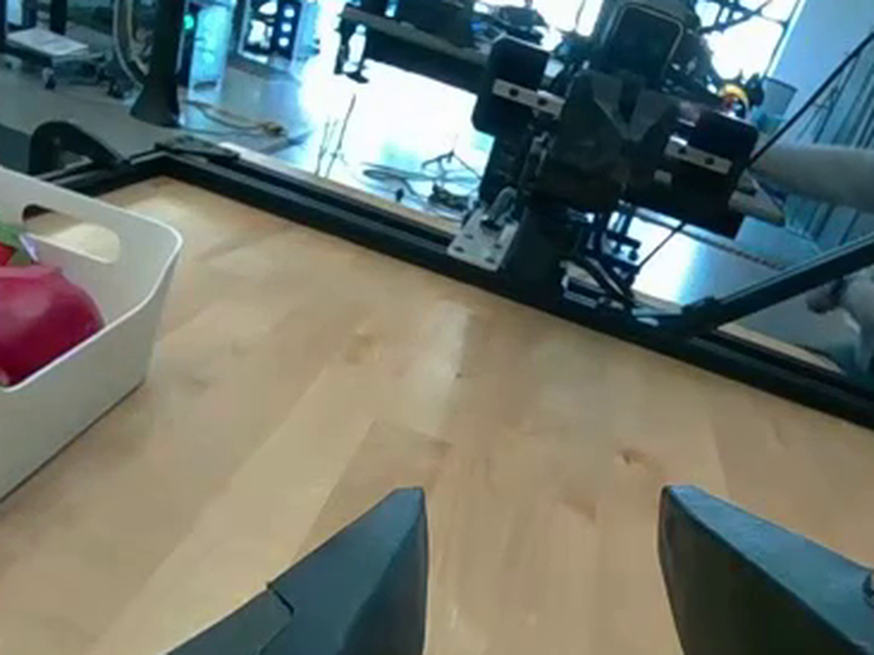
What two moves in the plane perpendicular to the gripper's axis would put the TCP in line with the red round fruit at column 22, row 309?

207 millimetres left, 24 millimetres down

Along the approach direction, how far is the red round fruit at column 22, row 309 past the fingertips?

235 millimetres

